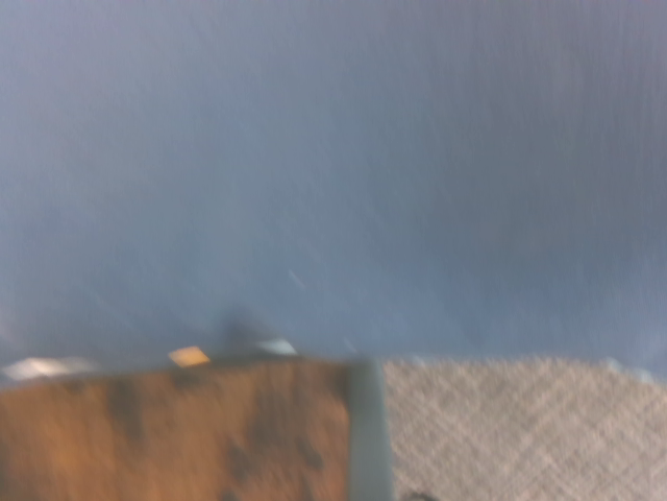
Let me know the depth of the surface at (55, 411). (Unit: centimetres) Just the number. 40.0
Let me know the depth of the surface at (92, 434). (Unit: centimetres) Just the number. 40.3
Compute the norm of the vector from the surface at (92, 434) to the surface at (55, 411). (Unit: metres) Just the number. 0.027
